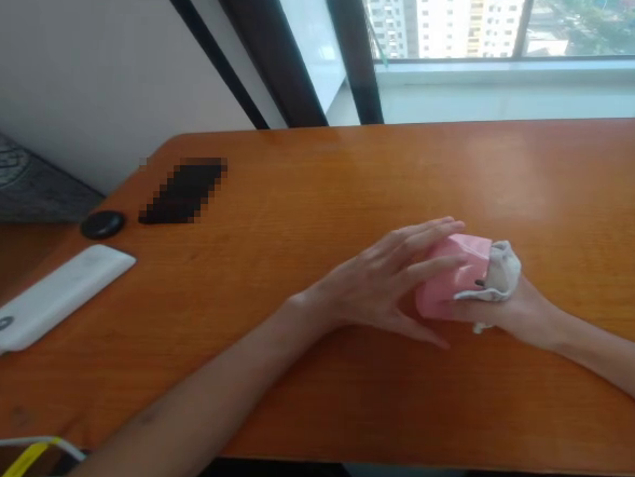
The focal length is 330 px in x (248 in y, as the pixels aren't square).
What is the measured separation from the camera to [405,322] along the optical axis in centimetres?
32.1

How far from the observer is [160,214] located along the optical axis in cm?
60.0

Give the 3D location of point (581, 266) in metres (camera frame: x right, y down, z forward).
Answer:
(0.303, 0.051, 0.333)

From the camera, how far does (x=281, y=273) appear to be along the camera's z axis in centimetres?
46.9

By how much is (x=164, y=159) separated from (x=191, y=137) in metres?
0.095

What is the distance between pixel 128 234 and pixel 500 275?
1.756 ft

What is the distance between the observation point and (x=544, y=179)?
0.411 metres

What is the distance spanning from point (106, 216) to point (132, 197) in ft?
0.160

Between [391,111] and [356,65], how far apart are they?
1593mm

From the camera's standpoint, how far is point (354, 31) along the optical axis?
53.4 centimetres

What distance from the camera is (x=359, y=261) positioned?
0.353 meters

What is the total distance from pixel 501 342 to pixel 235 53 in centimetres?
67.9

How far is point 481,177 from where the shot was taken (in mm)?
448

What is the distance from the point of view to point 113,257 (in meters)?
0.550

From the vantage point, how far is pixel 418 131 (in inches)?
22.84

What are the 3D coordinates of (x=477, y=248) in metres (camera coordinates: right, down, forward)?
(0.146, 0.016, 0.290)

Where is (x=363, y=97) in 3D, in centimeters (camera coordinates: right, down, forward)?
(9.3, -40.3, 67.8)
